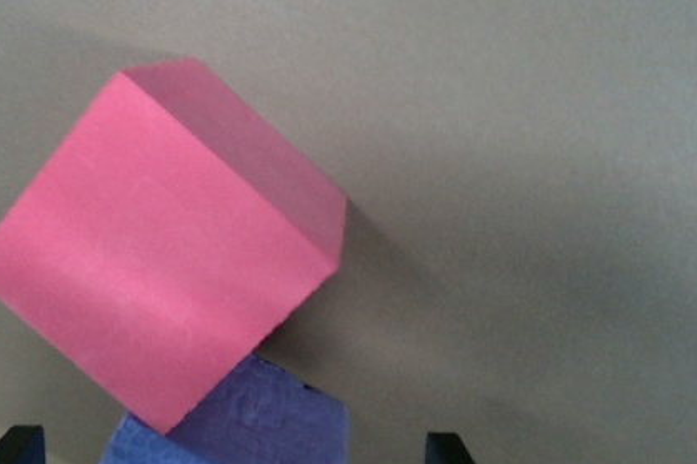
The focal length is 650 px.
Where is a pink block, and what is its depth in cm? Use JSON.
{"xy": [174, 231], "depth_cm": 13.5}
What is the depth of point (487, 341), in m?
0.194
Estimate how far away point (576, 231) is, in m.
0.182
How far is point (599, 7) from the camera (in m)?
0.167
